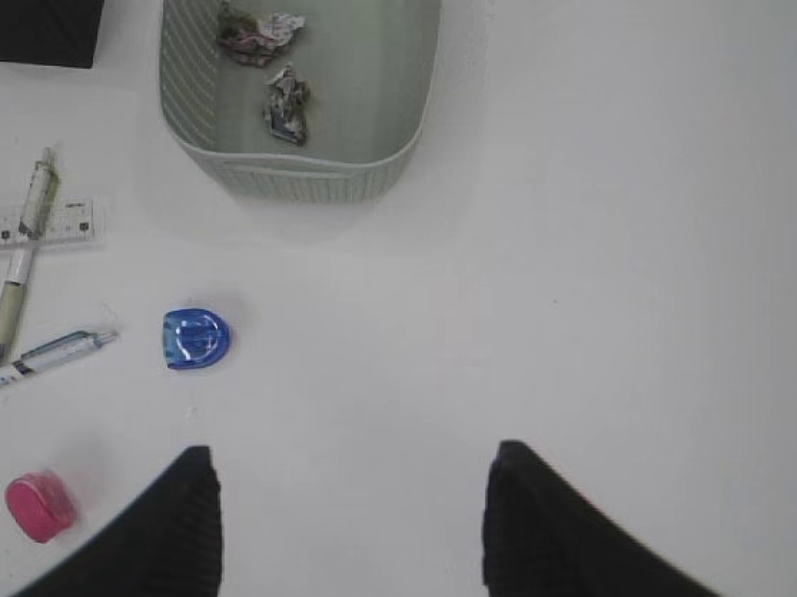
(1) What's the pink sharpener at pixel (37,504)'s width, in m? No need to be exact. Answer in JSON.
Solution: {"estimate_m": 0.04}
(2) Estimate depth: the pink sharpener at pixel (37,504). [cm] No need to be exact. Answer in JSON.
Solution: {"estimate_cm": 40}
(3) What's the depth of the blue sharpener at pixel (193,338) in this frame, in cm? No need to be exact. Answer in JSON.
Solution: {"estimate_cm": 44}
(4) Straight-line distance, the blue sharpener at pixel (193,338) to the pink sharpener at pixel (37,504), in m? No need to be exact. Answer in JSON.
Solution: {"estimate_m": 0.13}
